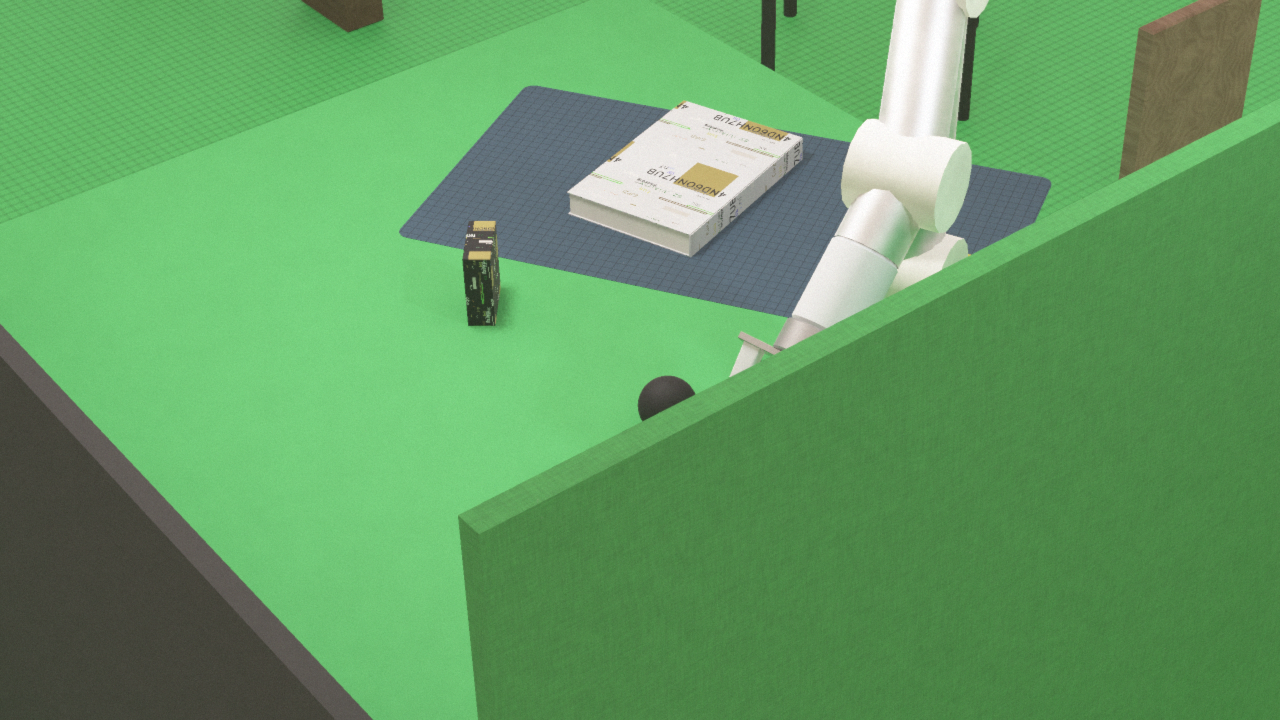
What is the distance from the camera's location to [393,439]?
200.2 centimetres

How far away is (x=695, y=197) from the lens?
227.7 cm

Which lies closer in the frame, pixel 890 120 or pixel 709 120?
pixel 890 120

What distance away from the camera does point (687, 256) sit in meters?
2.237

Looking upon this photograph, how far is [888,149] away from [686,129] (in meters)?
0.740

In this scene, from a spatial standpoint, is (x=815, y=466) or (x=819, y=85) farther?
(x=819, y=85)

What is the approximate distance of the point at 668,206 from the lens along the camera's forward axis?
2.263m

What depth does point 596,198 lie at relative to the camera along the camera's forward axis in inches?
89.74

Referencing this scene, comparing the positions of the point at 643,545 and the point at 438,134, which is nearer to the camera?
the point at 643,545

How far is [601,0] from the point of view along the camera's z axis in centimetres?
271.0

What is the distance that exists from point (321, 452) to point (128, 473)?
349 mm

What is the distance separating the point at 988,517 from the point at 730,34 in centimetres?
305.5

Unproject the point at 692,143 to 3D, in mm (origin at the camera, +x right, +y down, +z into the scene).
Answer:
(59, -242, 2366)

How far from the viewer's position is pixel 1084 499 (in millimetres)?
1515

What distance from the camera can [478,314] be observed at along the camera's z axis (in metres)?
2.136

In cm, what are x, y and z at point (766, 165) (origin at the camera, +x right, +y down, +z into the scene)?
(13.9, -21.4, 232.5)

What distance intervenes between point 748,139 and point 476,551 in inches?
51.38

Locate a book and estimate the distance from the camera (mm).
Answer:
[685,177], 2309 mm
